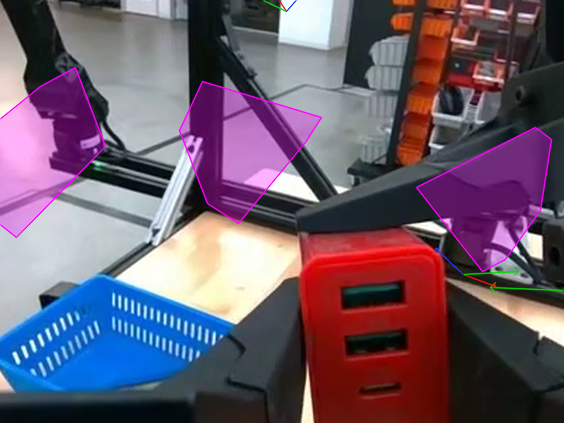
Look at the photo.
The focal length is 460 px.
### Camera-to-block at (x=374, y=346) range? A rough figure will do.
about 9 centimeters

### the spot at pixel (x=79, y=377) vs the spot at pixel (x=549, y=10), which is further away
the spot at pixel (x=79, y=377)

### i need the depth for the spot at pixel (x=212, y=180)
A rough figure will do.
about 65 centimeters

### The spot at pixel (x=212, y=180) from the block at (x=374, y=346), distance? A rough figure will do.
about 58 centimeters

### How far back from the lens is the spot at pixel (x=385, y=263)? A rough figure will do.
about 8 centimeters

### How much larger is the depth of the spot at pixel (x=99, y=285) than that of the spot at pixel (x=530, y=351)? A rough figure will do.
about 35 centimeters

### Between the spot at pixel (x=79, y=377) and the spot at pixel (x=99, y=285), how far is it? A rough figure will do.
about 8 centimeters

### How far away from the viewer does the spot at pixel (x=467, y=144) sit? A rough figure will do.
about 12 centimeters

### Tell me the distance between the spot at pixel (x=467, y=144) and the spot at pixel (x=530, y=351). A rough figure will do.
about 7 centimeters

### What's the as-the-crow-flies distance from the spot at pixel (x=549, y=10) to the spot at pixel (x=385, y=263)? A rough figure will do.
about 10 centimeters

